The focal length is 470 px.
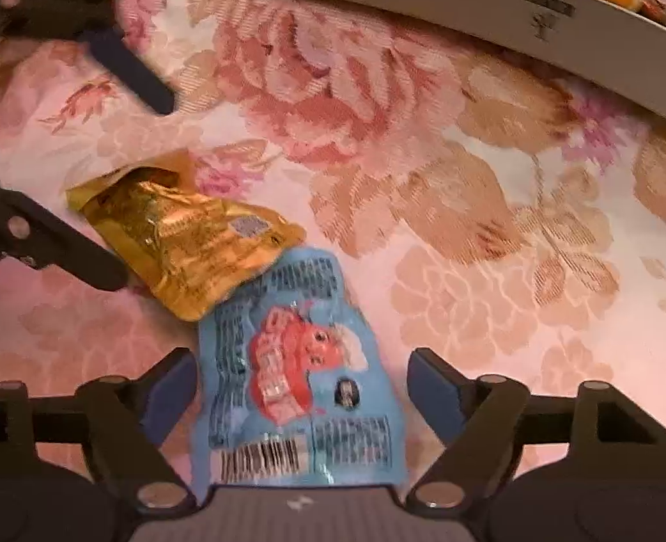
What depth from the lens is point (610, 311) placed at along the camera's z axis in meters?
0.176

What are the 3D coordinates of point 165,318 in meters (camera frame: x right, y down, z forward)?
(-0.063, 0.019, 0.170)

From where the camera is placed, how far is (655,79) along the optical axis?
148 mm

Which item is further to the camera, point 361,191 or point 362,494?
point 361,191

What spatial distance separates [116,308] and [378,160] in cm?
13.6

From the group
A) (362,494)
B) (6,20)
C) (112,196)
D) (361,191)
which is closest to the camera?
(362,494)

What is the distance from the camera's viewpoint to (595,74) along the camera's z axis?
16.4 centimetres

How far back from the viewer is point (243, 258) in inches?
6.72

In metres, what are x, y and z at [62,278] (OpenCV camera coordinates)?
(-0.113, 0.005, 0.175)

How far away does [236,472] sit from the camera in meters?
0.127

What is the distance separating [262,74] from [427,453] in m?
0.206

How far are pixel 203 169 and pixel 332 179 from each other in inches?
2.52

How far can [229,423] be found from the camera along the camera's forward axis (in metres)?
0.135

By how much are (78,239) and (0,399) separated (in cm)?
8.2

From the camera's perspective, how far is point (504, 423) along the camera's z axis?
7.8 cm

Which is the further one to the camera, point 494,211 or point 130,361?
point 494,211

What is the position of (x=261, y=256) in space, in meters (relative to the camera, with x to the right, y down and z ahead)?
(-0.026, -0.005, 0.173)

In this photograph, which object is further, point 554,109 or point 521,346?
point 554,109

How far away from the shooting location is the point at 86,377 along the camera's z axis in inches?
6.01

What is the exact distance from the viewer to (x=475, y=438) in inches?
2.90

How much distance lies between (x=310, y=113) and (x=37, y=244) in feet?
0.502

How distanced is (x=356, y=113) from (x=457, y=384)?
0.161 meters

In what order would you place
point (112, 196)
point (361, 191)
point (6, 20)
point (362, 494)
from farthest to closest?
point (361, 191) > point (112, 196) > point (6, 20) > point (362, 494)
